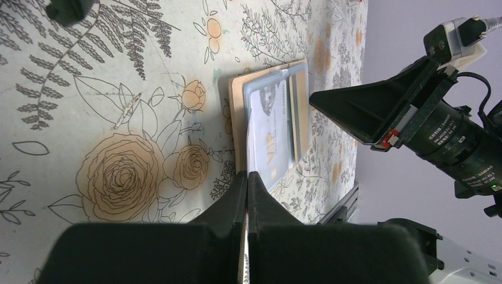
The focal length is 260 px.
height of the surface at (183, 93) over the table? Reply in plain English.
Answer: It's 0 centimetres up.
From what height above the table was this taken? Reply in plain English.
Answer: The camera is at 10 centimetres.
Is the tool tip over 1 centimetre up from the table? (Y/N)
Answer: Y
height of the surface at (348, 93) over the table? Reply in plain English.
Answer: Its height is 5 centimetres.
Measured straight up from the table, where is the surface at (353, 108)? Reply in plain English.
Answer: It's 5 centimetres up.
